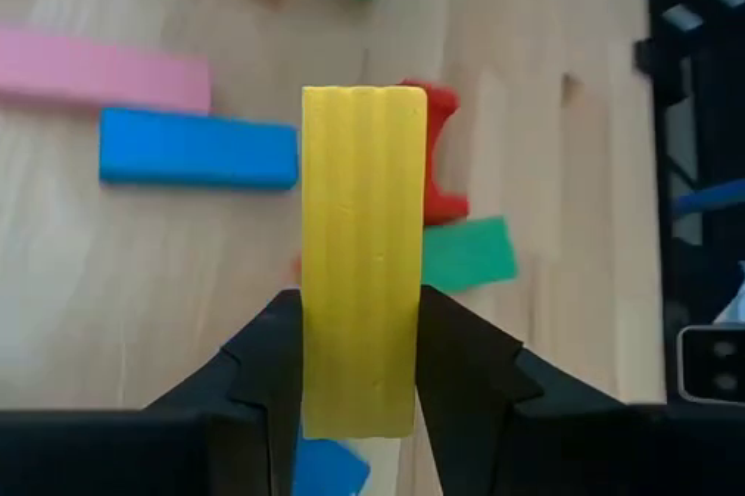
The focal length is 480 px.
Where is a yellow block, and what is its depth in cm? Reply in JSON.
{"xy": [362, 253], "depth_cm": 9.3}
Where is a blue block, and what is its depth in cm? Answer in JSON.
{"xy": [199, 152], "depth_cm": 18.1}
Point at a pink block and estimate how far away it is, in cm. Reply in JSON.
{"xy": [96, 74], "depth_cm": 17.3}
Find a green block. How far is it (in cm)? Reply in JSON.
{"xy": [468, 253], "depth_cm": 21.5}
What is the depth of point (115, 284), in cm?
17.2
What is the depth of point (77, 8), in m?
0.19
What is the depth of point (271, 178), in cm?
19.2
